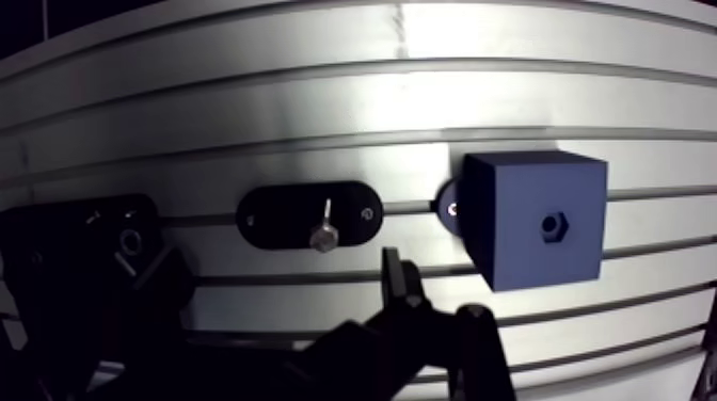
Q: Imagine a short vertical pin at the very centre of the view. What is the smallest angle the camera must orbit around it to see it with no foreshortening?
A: 78 deg
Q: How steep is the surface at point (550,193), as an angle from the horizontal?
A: 2 deg
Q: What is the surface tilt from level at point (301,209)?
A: 14 deg
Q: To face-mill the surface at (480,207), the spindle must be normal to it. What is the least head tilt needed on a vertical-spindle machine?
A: 85 deg
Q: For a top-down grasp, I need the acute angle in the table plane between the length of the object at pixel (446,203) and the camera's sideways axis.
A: 82 deg
